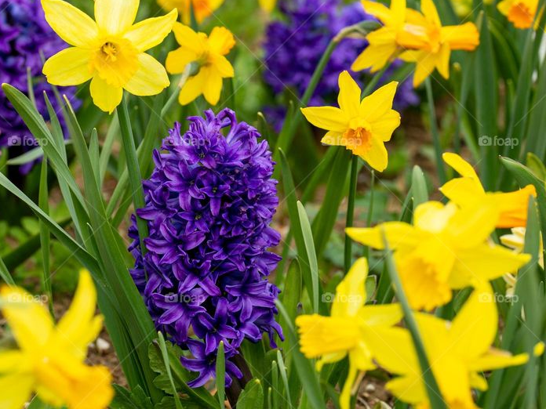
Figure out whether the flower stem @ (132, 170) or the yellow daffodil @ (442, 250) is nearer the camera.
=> The yellow daffodil.
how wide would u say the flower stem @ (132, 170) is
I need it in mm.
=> About 6 millimetres.
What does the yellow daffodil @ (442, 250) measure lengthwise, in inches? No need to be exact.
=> About 3 inches.
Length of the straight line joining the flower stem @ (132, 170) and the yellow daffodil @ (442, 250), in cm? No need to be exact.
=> About 19 centimetres.
